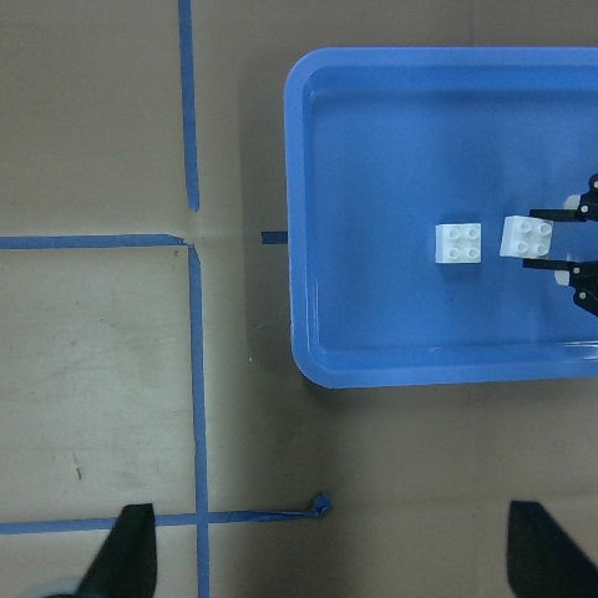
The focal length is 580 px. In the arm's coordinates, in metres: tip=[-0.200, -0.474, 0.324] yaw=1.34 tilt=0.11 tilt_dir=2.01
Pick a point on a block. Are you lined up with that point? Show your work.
Block: at (456, 242)
Going straight down, the gripper lands at: (274, 351)
Offset right in the image ≈ 0.150 m
Offset up in the image ≈ 0.088 m
Image right, in the arm's axes = (cos(yaw), sin(yaw)) = (cos(1.34), sin(1.34)) = (0.229, 0.973)
Image up, in the arm's axes = (-sin(yaw), cos(yaw)) = (-0.973, 0.229)
Move = offset right × image right + offset up × image up = 0.150 × (0.229, 0.973) + 0.088 × (-0.973, 0.229) = (-0.051, 0.166) m
New position = tip + move = (-0.200, -0.474) + (-0.051, 0.166) = (-0.251, -0.308) m
Length of the move = √((-0.051)² + 0.166²) = 0.174 m
Lined up (within 0.02 m)? 0.174 ≥ 0.02, so no
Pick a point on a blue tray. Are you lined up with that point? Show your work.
Blue tray: at (409, 140)
Going straight down, the gripper lands at: (274, 351)
Offset right in the image ≈ 0.117 m
Offset up in the image ≈ 0.175 m
Image right, in the arm's axes = (cos(yaw), sin(yaw)) = (cos(1.34), sin(1.34)) = (0.229, 0.973)
Image up, in the arm's axes = (-sin(yaw), cos(yaw)) = (-0.973, 0.229)
Move = offset right × image right + offset up × image up = 0.117 × (0.229, 0.973) + 0.175 × (-0.973, 0.229) = (-0.143, 0.154) m
New position = tip + move = (-0.200, -0.474) + (-0.143, 0.154) = (-0.343, -0.320) m
Length of the move = √((-0.143)² + 0.154²) = 0.210 m
Lined up (within 0.02 m)? 0.210 ≥ 0.02, so no
